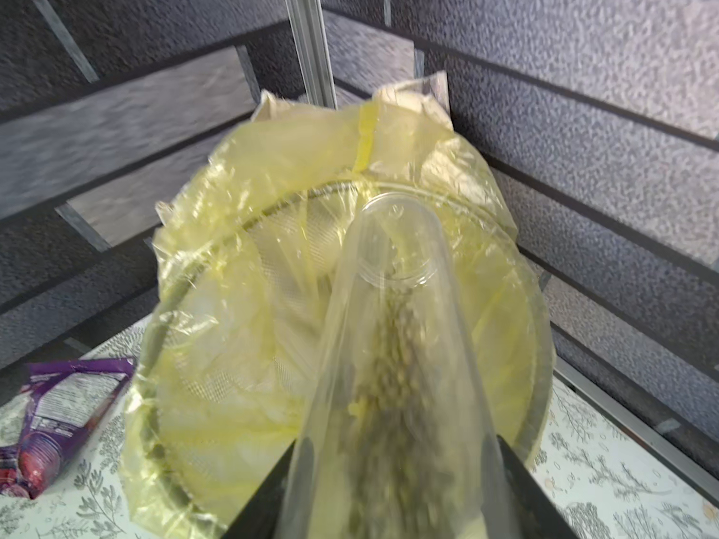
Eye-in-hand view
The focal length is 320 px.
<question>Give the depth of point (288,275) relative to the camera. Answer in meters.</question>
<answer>approximately 0.271 m</answer>
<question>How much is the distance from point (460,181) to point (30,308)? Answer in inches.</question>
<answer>approximately 23.3 in</answer>
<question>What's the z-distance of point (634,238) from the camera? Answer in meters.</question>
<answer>approximately 0.292 m</answer>
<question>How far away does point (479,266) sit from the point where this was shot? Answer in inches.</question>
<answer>approximately 9.1 in</answer>
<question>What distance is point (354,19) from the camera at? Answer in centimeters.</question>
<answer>approximately 43.2 cm</answer>
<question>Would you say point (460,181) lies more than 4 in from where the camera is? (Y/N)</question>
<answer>Y</answer>
